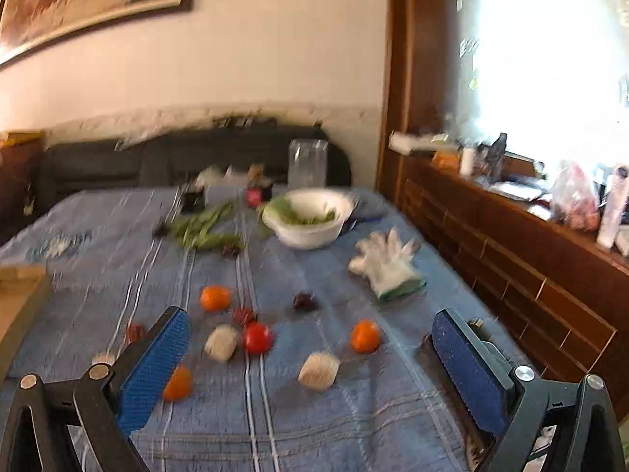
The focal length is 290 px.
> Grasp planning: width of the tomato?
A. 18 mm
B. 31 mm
B
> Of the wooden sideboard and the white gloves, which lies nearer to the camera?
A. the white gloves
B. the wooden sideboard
A
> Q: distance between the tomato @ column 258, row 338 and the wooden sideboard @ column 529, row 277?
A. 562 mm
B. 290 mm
A
